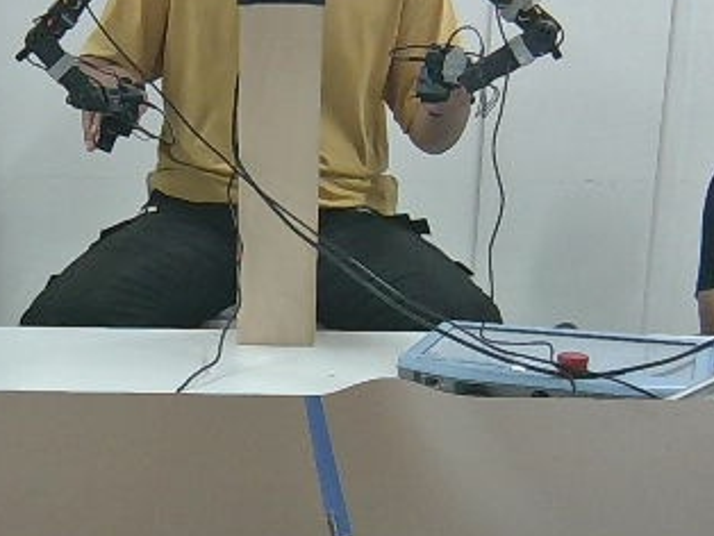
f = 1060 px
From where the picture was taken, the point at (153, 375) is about 1.11 m away.
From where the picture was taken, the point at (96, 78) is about 1.45 m away.
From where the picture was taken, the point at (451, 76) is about 1.39 m away.
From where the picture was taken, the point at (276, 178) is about 1.25 m away.
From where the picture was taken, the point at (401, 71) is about 1.72 m away.
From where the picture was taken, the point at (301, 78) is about 1.23 m away.
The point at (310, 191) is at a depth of 1.25 m.
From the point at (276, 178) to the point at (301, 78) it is 0.12 m.
